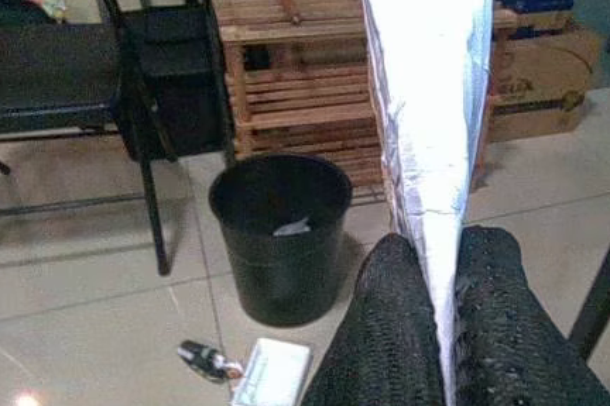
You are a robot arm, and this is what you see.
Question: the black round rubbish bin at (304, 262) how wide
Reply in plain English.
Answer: 19.4 cm

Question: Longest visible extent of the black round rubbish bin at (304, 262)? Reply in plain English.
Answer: around 32.2 cm

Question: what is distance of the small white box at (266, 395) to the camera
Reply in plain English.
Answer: Around 95.9 cm.

